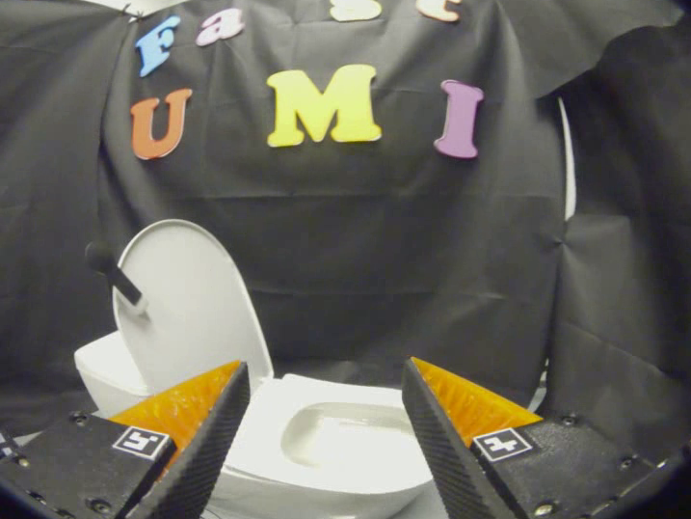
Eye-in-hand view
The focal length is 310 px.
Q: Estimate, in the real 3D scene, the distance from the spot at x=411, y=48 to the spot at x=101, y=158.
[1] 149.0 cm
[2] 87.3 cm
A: [1]
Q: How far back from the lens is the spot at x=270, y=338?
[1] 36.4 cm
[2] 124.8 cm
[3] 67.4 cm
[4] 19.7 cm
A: [2]
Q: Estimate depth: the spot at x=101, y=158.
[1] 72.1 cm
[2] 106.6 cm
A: [2]
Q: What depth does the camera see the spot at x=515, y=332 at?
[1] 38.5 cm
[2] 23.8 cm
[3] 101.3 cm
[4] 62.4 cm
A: [3]
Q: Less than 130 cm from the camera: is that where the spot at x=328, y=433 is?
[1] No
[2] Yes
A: [2]
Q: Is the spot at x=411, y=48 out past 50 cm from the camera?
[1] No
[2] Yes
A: [2]
